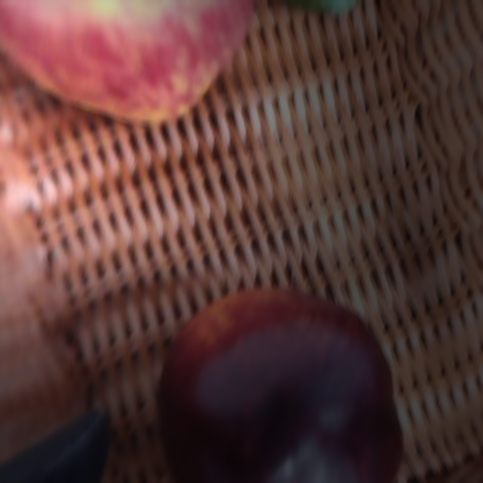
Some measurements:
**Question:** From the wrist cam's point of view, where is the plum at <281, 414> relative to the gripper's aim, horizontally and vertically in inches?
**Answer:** 0.2 to the left, 0.0 up

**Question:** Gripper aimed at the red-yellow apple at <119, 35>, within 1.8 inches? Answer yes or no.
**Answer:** No

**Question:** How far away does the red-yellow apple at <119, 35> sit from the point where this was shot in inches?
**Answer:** 5.2

